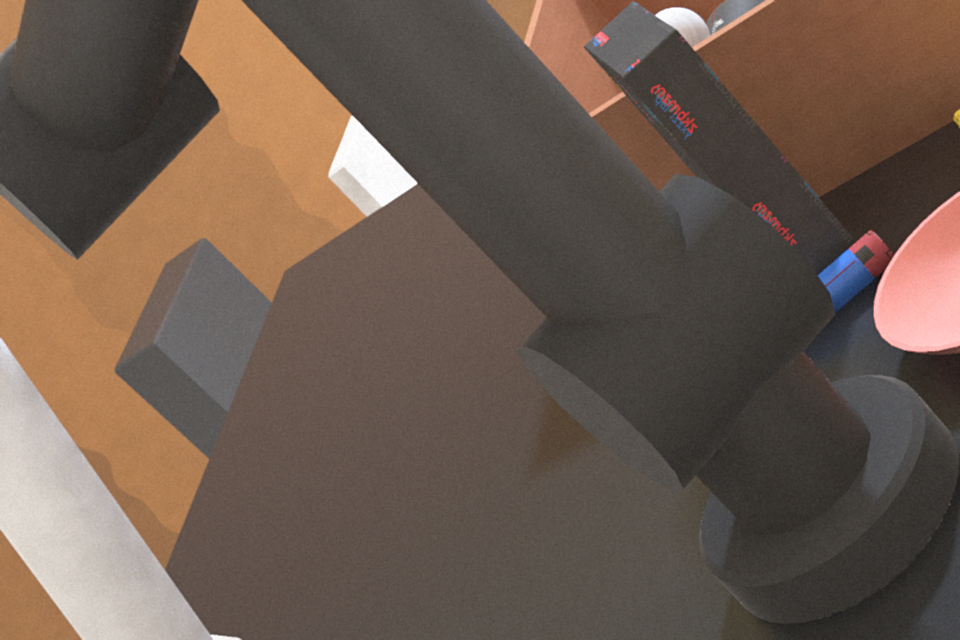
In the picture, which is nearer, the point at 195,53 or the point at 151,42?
the point at 151,42

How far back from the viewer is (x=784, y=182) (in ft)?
3.47

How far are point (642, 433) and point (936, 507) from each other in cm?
14.5

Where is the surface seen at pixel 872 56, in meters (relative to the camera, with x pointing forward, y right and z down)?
(1.108, 0.218, -0.147)

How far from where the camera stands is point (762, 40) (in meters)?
1.11

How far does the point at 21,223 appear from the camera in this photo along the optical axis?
11.341 ft

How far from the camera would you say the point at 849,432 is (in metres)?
0.88

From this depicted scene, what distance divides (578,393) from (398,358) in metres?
0.59

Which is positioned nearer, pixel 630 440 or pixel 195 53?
pixel 630 440

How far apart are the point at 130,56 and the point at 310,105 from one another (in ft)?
8.99

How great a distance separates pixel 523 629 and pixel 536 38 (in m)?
0.46

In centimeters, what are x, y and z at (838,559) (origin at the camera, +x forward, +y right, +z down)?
(86.0, 15.5, 10.3)

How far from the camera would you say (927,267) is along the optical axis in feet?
3.30

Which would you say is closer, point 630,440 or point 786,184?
point 630,440

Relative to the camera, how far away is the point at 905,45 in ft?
3.61

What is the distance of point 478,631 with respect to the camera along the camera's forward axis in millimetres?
1085

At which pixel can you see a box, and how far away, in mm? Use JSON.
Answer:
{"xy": [714, 130], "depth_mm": 1039}

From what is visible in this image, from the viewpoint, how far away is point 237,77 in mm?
3539
